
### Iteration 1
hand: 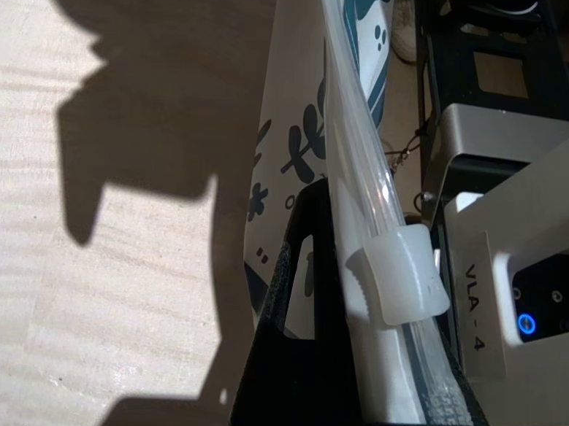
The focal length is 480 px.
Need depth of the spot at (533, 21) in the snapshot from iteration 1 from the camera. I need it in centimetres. 47.7 cm
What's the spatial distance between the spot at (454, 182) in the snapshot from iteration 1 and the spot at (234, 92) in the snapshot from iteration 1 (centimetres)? 23.6 cm

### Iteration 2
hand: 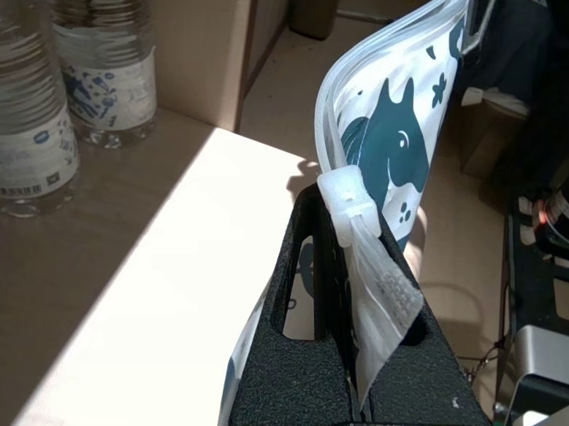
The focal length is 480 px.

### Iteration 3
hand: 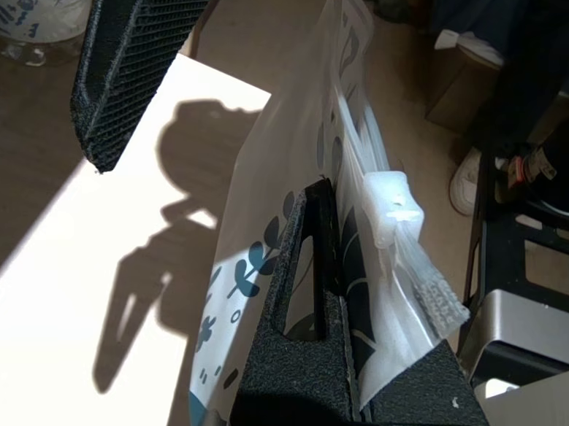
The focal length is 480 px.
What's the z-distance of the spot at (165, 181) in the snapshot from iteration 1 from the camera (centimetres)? 21.6 cm

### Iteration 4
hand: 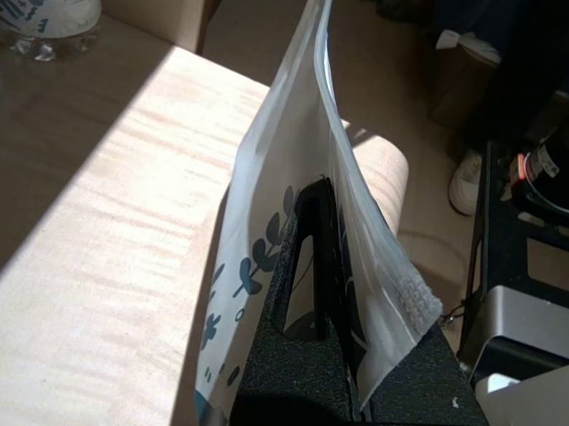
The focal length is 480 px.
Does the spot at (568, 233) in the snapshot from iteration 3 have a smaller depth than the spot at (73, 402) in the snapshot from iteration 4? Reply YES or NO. NO
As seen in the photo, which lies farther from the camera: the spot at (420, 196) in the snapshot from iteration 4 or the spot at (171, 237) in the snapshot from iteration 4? The spot at (420, 196) in the snapshot from iteration 4
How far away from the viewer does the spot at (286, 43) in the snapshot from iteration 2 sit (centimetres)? 211.0 cm
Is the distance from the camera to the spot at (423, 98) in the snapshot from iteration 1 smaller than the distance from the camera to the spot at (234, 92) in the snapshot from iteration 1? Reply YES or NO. NO
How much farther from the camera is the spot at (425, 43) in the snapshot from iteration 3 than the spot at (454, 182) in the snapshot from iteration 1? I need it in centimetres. 152.2 cm
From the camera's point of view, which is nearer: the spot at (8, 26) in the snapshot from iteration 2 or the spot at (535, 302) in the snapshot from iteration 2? The spot at (8, 26) in the snapshot from iteration 2
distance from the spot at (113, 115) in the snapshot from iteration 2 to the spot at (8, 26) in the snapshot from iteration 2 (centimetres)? 12.6 cm
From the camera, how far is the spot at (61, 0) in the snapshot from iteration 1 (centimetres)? 23.9 cm
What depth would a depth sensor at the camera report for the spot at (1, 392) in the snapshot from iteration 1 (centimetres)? 16.8 cm
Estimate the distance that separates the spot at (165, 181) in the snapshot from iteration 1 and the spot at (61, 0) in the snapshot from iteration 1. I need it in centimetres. 11.2 cm
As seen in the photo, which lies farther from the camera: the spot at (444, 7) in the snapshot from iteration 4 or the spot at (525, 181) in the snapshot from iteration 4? The spot at (444, 7) in the snapshot from iteration 4
